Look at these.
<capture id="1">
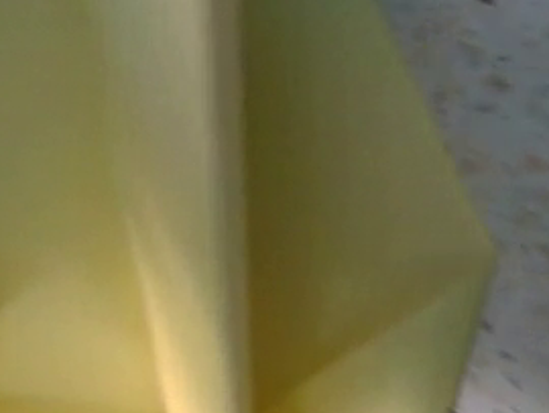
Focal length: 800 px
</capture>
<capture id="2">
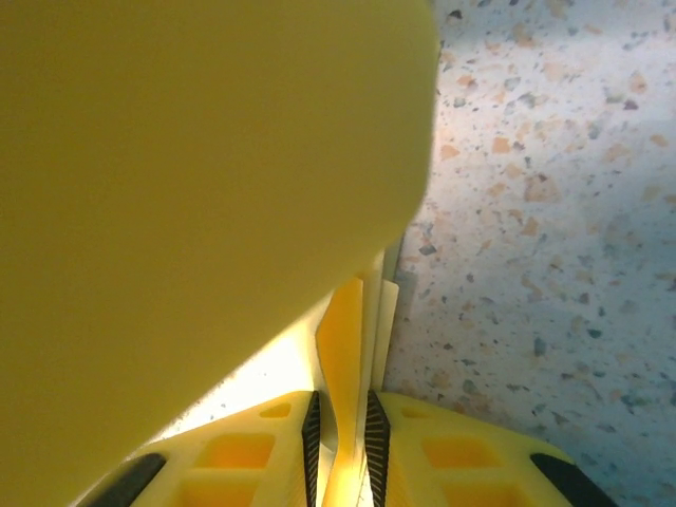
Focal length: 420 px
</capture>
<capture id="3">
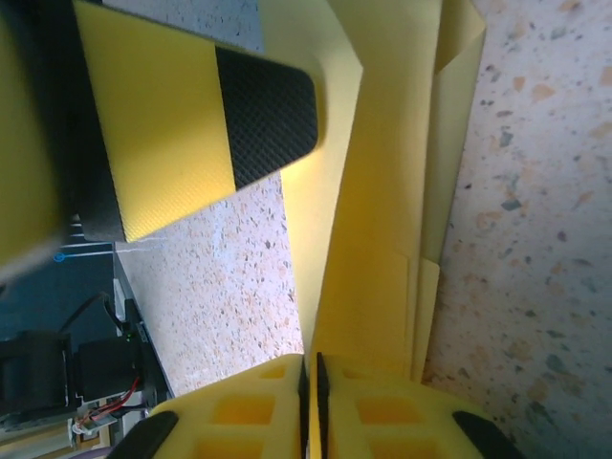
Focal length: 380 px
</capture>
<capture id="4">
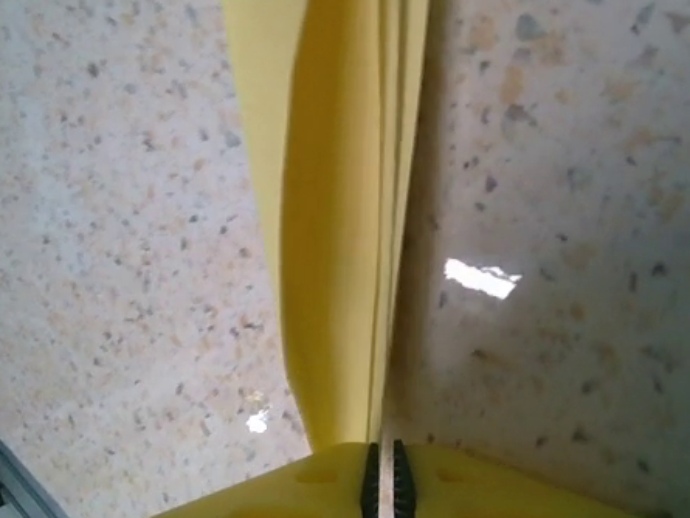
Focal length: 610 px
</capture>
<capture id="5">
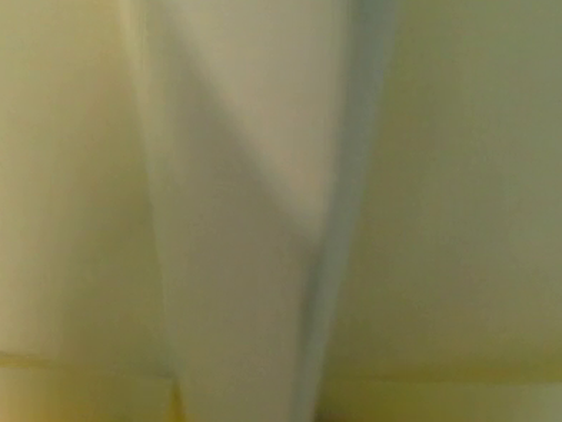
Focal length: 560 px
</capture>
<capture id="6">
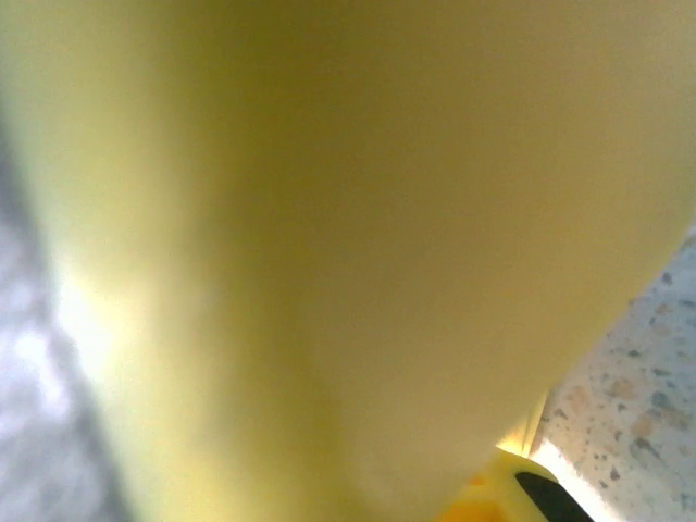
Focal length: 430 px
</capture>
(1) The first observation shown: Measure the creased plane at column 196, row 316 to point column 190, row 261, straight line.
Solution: 9 millimetres
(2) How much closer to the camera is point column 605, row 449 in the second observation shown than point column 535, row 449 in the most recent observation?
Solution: 26 millimetres
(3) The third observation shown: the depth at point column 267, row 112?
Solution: 74 millimetres
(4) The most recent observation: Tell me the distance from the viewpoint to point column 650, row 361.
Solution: 74 millimetres
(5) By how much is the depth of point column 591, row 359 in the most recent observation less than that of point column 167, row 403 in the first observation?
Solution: 55 millimetres
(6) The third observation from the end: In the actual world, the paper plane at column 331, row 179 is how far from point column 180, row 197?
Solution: 50 millimetres
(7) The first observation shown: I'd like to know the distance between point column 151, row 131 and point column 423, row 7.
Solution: 47 millimetres
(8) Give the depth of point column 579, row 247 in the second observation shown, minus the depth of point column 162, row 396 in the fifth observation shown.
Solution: -25 millimetres
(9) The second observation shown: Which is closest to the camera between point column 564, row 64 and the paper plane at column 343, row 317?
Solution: point column 564, row 64
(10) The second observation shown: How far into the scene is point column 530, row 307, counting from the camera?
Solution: 72 millimetres
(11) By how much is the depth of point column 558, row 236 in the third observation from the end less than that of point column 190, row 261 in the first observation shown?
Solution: 57 millimetres
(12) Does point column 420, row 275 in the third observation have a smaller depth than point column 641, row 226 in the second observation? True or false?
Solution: false
